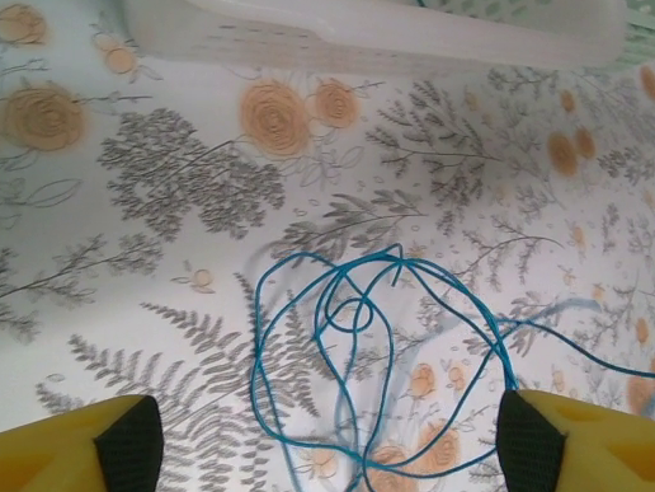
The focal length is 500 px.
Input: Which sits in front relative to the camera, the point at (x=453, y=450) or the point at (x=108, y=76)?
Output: The point at (x=108, y=76).
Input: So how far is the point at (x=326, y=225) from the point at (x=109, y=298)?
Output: 11.1 centimetres.
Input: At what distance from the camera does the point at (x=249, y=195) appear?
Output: 23.7 centimetres.
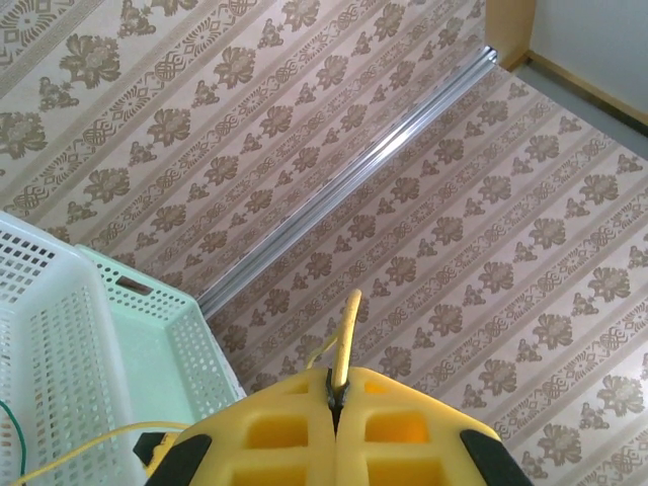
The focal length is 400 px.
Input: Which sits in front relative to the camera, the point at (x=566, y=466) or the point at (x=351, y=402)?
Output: The point at (x=351, y=402).
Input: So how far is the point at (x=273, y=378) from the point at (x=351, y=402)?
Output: 86.7 centimetres.
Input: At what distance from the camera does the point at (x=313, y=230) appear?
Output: 97.4 centimetres.
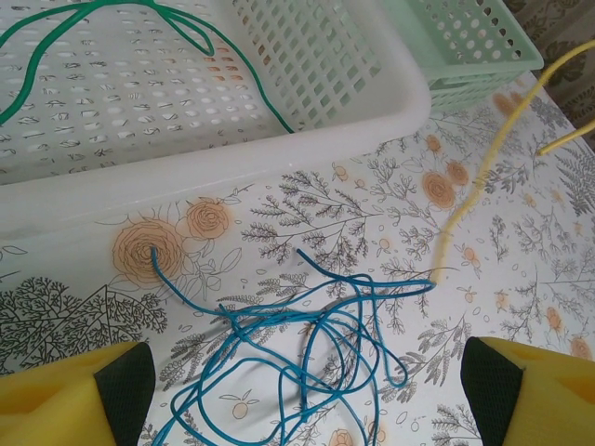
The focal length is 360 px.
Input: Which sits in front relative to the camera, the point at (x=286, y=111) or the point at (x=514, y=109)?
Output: The point at (x=286, y=111).
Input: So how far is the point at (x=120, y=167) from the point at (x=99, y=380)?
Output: 6.9 centimetres.
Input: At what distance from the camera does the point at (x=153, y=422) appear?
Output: 18.0 centimetres.
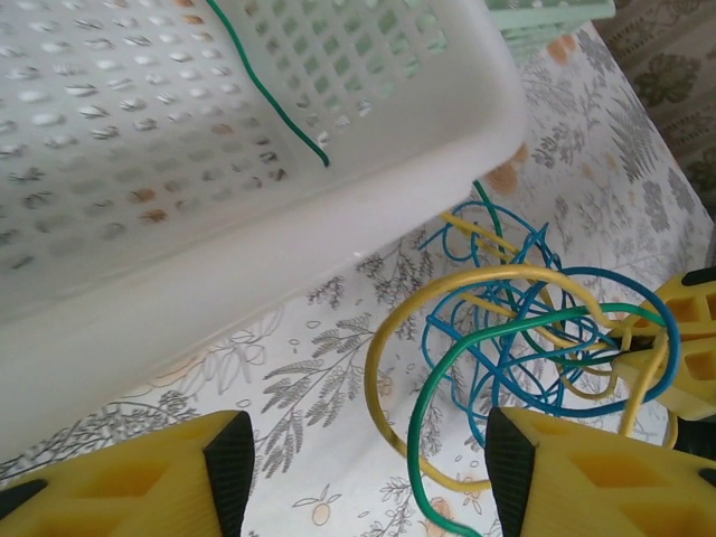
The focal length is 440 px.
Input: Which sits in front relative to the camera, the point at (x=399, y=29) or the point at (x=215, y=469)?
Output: The point at (x=215, y=469).
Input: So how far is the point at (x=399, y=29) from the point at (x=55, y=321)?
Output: 16.0 centimetres.
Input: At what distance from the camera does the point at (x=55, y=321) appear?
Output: 6.6 centimetres.
